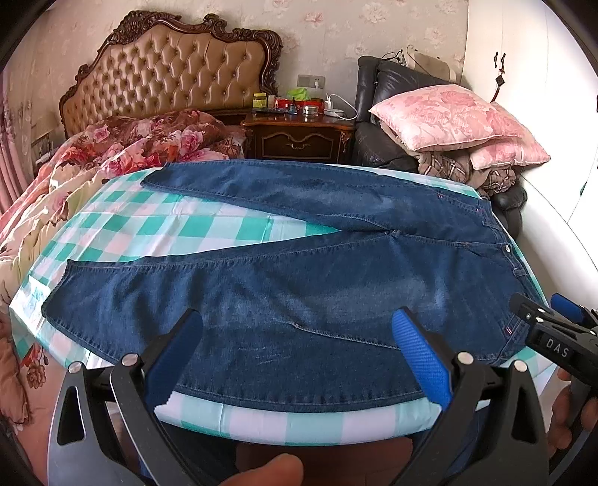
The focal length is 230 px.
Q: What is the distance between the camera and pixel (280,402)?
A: 0.188 m
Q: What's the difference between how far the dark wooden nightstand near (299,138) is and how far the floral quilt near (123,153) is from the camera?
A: 0.384 m
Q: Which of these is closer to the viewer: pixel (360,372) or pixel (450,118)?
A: Pixel (360,372)
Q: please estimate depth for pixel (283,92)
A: 1.248 m
